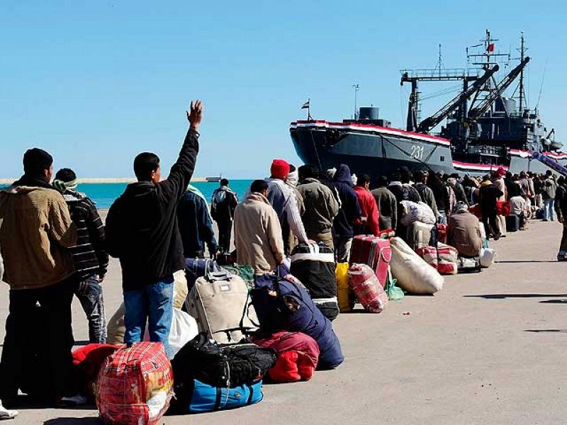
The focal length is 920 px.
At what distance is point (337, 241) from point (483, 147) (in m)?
43.8

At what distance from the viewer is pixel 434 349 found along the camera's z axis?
29.0ft

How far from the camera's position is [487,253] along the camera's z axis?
645 inches

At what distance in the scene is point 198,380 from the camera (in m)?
6.60

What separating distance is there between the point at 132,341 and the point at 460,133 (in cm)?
5186

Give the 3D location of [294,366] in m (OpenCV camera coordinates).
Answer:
(0.09, 1.25, 7.47)

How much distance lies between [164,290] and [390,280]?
247 inches

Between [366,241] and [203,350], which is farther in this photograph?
[366,241]

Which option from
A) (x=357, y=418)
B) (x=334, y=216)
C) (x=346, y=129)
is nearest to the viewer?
(x=357, y=418)

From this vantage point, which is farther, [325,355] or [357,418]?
[325,355]

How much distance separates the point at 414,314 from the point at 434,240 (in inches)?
173

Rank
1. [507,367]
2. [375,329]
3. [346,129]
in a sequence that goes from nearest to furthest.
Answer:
1. [507,367]
2. [375,329]
3. [346,129]

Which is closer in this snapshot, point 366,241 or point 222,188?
point 366,241

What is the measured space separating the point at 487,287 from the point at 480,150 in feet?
140

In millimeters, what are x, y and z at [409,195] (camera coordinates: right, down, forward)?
(2225, -295, 16328)

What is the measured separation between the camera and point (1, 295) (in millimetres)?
13633

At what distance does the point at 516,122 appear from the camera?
5859 cm

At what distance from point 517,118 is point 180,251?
178 feet

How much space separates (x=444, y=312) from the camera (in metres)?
11.3

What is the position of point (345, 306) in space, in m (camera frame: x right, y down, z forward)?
(0.76, 1.16, 11.36)

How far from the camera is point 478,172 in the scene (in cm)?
5309

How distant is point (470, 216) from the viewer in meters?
16.2

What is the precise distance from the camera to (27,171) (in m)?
6.69
